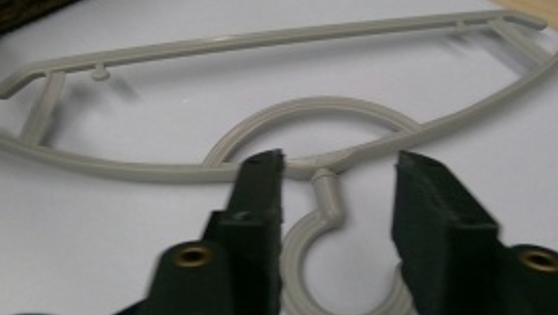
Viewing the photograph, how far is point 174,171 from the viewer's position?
240 millimetres

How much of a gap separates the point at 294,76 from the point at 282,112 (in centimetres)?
3.5

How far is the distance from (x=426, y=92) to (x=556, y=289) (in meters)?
0.226

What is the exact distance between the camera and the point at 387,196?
23.0 cm

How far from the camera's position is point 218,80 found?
0.949 feet

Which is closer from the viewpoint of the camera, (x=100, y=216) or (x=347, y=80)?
(x=100, y=216)

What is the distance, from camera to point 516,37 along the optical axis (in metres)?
0.289

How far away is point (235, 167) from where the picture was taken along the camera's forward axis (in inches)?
9.31

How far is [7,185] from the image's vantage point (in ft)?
0.817

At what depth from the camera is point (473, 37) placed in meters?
0.301

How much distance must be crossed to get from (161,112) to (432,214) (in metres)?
0.224

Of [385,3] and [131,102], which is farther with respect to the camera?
[385,3]

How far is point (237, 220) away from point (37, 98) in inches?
10.13

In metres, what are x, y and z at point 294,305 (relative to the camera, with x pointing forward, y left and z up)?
(0.197, -0.007, -0.066)

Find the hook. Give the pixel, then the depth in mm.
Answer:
(296, 273), 205 mm

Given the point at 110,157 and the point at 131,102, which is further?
the point at 131,102

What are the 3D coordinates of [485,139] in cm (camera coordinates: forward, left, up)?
(24.8, -11.8, 1.1)

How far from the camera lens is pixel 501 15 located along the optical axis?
300mm
